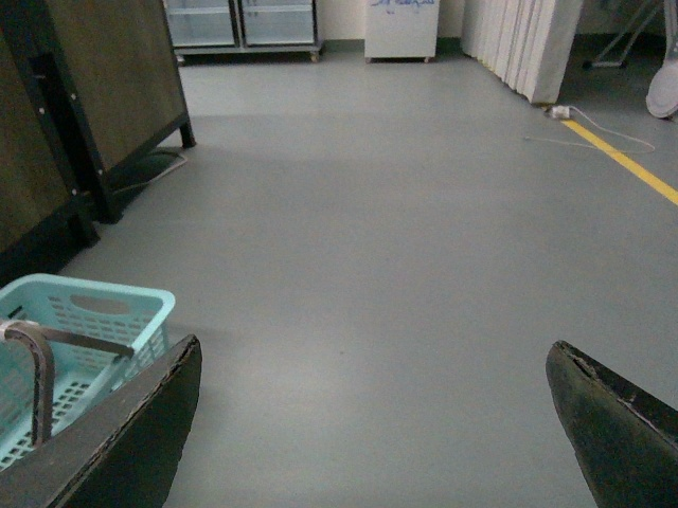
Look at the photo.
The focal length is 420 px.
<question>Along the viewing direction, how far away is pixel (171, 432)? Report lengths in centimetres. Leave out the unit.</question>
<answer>8.3</answer>
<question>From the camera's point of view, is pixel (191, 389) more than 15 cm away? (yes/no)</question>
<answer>no</answer>
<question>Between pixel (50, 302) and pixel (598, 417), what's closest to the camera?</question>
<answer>pixel (598, 417)</answer>
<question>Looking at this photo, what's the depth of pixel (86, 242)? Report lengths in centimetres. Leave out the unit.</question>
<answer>112.2</answer>
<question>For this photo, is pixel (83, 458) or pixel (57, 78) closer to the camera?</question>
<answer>pixel (83, 458)</answer>
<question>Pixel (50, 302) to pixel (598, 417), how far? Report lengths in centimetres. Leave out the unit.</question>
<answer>80.2</answer>
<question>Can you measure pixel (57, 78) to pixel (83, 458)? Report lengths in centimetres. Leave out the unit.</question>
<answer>120.4</answer>
